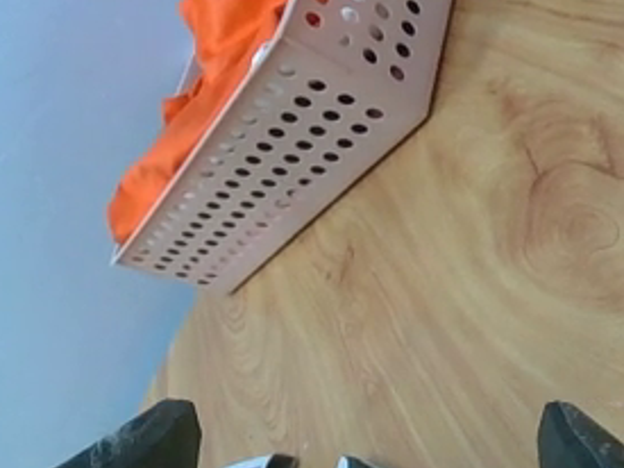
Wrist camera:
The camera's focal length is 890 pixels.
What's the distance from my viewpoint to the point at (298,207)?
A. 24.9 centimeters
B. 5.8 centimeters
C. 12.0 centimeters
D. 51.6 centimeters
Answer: D
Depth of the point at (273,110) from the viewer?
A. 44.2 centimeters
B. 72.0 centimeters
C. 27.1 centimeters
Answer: A
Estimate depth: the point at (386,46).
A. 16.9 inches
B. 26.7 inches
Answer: A
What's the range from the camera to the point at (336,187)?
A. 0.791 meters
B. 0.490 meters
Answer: B
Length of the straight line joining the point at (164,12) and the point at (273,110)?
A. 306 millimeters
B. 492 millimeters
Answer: A
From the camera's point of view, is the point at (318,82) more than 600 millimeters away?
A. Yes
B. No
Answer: B
